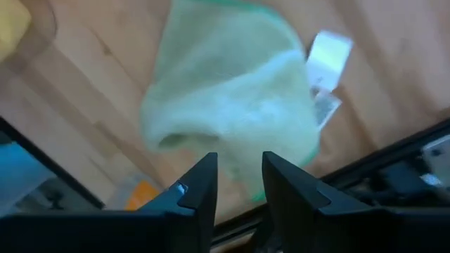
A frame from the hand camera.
1. With the gripper at the image centre, which of its sides is more likely to bump the tag seen at x=325, y=60, left or right?
Right
2. Does the tag seen at x=325, y=60 come before or after the image centre in a right-to-left scan?
Before
